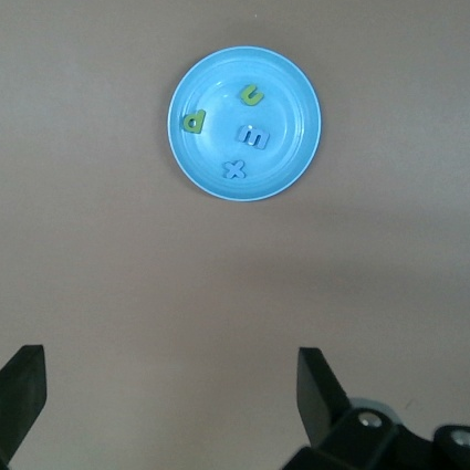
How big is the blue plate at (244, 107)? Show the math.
Physical size ≈ 19.9 cm
Edges: (244, 47), (244, 200)
Apparent size = 200 - 47 = 153 px
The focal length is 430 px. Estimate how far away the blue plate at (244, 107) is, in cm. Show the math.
Distance from the camera = focal length × physical size / apparent size = 430 × 19.9 / 153 = 55.9 cm
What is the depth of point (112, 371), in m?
0.638
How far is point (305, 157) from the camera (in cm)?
56.5
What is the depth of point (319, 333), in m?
0.622
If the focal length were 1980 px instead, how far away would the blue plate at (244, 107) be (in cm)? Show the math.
Distance from the camera = focal length × physical size / apparent size = 1980 × 19.9 / 153 = 257.5 cm
